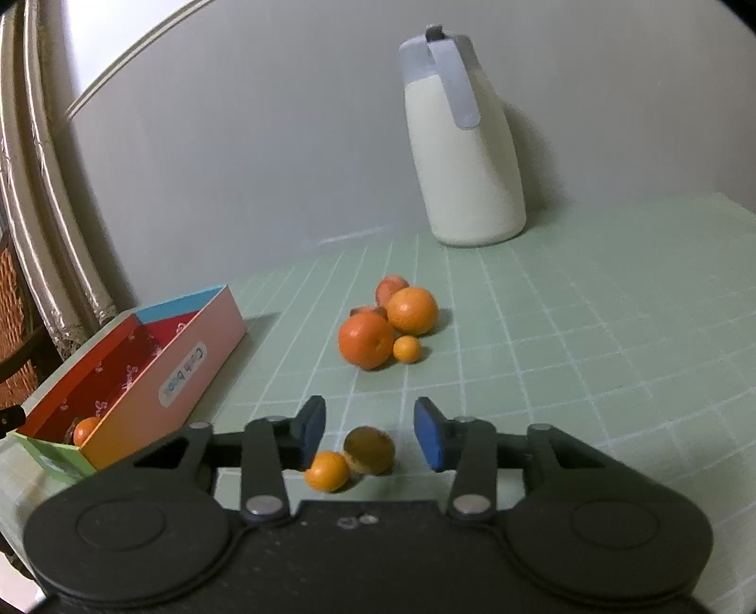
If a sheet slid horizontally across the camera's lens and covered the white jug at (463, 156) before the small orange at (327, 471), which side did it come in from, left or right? right
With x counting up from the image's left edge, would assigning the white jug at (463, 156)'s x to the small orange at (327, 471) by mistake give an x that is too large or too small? too large
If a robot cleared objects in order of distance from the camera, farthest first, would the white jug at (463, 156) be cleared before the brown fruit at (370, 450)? yes
